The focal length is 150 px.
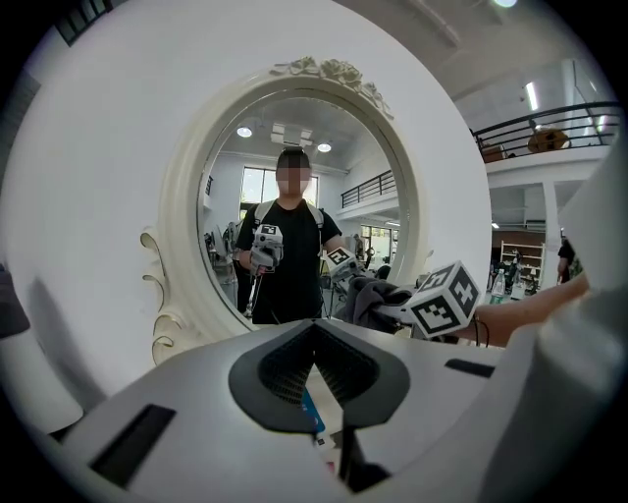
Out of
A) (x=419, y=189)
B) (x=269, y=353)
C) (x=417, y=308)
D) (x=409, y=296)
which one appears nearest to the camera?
(x=269, y=353)

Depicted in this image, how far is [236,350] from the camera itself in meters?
0.063

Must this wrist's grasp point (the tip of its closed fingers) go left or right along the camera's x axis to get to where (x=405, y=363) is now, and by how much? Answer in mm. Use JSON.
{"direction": "right", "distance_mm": 32}

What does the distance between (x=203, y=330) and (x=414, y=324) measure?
31.7 cm

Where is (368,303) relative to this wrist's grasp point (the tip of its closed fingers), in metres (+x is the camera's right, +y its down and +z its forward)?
(0.103, 0.054, 0.169)

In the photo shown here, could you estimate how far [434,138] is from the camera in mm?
348

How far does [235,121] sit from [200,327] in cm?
35.5

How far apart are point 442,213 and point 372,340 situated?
47.7 cm

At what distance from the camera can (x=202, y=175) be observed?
19.0 centimetres

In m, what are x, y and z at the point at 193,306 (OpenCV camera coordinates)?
(-0.173, 0.082, 0.172)

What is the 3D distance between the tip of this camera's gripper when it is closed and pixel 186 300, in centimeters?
20.0

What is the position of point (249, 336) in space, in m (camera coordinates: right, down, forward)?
(-0.039, 0.053, 0.078)

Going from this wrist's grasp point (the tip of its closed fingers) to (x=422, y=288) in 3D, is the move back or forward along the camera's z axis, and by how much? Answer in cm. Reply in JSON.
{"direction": "forward", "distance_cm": 6.8}

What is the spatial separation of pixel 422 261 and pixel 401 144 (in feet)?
0.974

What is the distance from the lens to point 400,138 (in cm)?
28.4

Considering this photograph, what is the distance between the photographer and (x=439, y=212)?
347mm

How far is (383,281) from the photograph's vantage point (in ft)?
1.004

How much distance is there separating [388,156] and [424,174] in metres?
0.109

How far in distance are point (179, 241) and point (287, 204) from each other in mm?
621

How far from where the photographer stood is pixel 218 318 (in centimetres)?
18.6

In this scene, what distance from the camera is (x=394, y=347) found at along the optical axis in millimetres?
63

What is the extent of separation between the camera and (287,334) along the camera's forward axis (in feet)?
0.275

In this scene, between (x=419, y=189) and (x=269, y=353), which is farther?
(x=419, y=189)

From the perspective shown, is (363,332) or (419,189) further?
(419,189)

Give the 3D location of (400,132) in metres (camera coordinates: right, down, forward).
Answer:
(0.219, -0.296, 0.283)

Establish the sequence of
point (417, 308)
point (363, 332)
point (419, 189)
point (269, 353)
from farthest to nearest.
point (419, 189) > point (417, 308) > point (363, 332) > point (269, 353)
